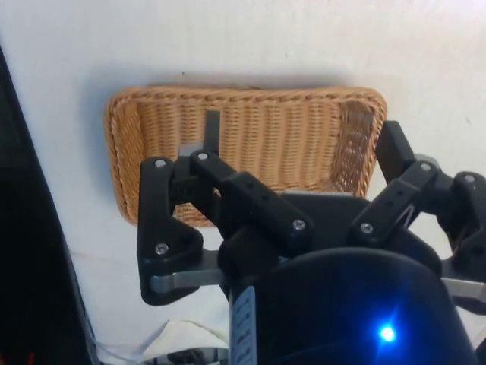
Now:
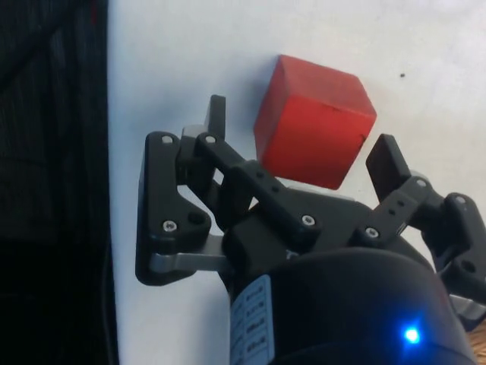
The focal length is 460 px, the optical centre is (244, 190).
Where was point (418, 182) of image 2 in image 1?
moved
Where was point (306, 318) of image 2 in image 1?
on the gripper
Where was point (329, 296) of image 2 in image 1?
on the gripper
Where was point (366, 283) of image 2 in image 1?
on the gripper
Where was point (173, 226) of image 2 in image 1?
moved
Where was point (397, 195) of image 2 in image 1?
moved
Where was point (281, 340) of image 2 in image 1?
on the gripper
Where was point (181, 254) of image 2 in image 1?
moved
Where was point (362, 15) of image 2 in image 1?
out of view
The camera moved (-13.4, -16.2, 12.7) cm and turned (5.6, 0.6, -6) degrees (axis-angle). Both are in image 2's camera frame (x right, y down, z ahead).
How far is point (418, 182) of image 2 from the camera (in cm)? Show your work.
In image 1: it moved, so can't triangulate
Depth by eye ≈ 18.6 cm
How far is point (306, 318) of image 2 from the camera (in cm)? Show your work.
In image 1: it moves with the camera, so can't triangulate
Depth by eye ≈ 10.5 cm
